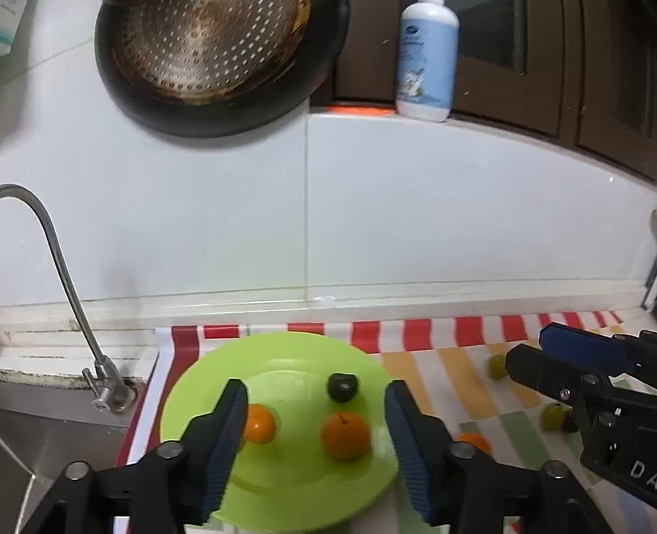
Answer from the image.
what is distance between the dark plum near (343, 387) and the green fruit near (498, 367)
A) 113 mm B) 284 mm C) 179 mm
C
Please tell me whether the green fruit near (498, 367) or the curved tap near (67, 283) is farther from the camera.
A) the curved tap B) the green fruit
B
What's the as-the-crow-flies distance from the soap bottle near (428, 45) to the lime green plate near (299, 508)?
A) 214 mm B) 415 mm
B
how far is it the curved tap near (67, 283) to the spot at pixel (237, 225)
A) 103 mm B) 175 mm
B
